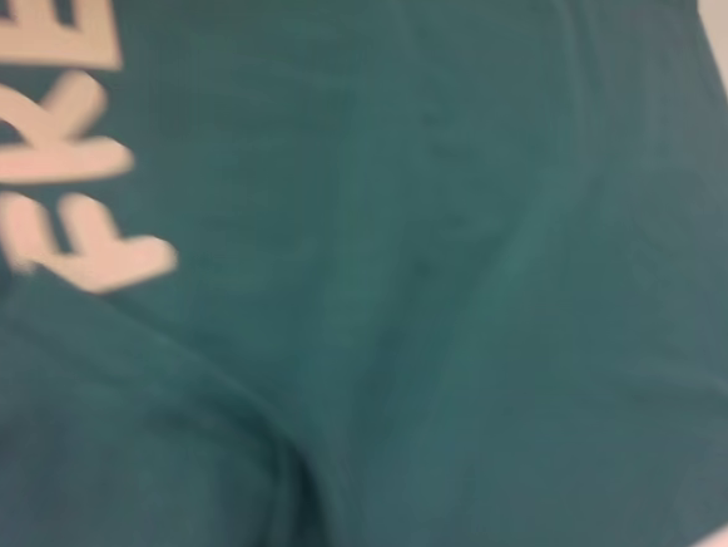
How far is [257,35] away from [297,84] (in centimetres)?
2.4

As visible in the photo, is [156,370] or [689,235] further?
[689,235]

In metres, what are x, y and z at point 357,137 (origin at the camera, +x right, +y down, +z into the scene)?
(-0.003, -0.058, 0.325)

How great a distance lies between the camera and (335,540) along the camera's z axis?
26.5cm

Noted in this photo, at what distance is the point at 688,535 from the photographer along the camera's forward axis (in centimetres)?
37.8

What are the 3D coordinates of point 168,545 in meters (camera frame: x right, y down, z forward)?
(-0.059, 0.083, 0.234)

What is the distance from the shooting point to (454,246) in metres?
0.34

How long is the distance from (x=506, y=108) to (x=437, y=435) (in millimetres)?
179

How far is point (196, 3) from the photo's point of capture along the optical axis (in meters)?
0.29

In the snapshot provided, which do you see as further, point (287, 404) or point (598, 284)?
point (598, 284)

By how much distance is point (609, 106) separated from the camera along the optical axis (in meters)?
0.45

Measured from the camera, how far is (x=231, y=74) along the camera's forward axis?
0.29m

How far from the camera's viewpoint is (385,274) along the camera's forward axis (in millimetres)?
313

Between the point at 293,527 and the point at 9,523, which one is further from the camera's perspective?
the point at 293,527

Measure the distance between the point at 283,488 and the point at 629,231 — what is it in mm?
260

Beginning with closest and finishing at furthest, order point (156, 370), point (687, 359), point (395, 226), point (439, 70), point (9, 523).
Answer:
point (9, 523) < point (156, 370) < point (395, 226) < point (439, 70) < point (687, 359)

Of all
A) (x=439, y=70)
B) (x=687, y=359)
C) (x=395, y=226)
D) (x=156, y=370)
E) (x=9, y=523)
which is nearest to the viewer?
(x=9, y=523)

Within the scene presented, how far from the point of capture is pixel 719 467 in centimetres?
41.1

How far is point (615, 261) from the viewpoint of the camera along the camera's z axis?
0.41 metres

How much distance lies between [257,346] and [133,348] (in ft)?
0.14

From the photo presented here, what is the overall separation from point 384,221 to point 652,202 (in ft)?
0.68

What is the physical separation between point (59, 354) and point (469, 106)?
22.8 centimetres

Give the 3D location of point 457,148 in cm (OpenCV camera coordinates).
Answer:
(4.5, -5.9, 36.0)
